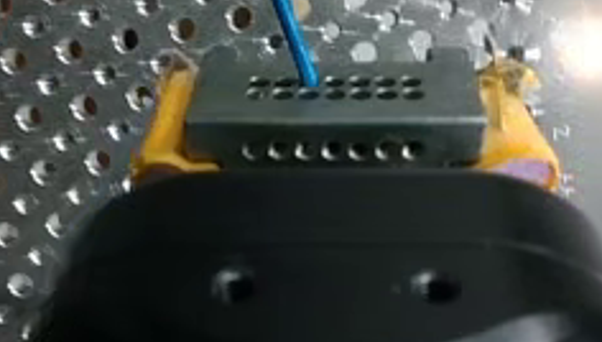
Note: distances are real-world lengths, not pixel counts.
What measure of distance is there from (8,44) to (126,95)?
0.142 feet

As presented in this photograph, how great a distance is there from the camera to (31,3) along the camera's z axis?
26.5 cm

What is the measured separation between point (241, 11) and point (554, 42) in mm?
108

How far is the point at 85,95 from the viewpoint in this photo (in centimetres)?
27.1

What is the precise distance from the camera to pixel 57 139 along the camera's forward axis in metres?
0.275

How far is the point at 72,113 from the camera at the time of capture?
0.272m

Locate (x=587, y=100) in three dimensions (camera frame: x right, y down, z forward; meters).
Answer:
(0.100, -0.024, 0.267)

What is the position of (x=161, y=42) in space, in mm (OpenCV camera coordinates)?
(-48, -45, 267)

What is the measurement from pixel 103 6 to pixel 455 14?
0.395 ft

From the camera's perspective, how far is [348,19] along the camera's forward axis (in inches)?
10.36

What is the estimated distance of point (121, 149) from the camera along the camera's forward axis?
274 millimetres

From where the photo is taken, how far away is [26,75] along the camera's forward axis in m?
0.270

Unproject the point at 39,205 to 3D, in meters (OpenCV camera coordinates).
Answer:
(-0.095, 0.013, 0.279)

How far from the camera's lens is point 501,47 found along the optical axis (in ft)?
0.865

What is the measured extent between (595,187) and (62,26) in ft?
0.641

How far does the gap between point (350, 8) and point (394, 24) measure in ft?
0.052

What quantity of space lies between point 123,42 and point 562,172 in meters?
0.162

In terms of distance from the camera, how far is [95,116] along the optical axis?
0.272m
